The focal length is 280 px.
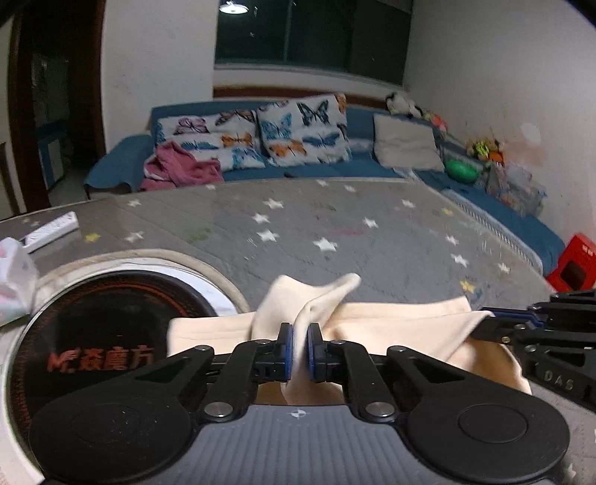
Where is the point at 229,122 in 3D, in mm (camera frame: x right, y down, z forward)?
(-432, -856, 1507)

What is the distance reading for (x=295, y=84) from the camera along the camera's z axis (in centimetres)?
208.3

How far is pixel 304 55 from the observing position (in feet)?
7.028

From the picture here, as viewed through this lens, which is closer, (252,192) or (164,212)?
(164,212)

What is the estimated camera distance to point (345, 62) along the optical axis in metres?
2.290

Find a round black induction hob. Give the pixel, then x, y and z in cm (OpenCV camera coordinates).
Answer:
(97,328), at (-19.1, 6.3, 20.4)

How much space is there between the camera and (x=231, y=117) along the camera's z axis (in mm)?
1509

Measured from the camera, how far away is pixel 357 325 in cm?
19.8

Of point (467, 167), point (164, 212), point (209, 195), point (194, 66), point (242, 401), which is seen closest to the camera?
point (242, 401)

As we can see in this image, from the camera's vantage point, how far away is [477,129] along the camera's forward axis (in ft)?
6.081

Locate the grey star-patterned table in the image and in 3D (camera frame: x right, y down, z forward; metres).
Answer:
(335,224), at (0.051, -0.053, 0.388)

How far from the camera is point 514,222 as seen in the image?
1.334 meters

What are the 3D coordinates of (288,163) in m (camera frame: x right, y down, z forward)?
(-0.068, -0.604, 1.631)

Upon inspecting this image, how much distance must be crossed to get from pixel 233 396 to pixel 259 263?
241 millimetres

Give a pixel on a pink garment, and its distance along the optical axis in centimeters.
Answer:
[179,168], 119.9 centimeters

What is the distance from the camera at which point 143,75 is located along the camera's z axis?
50.81 inches

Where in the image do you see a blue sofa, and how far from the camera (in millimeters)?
(336, 168), 1676 millimeters

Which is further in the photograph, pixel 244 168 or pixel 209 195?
pixel 244 168

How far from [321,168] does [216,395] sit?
1707 mm

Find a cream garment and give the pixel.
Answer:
(391,332)

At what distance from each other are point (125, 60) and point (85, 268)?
5.981 feet

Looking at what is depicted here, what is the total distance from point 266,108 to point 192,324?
1.707m
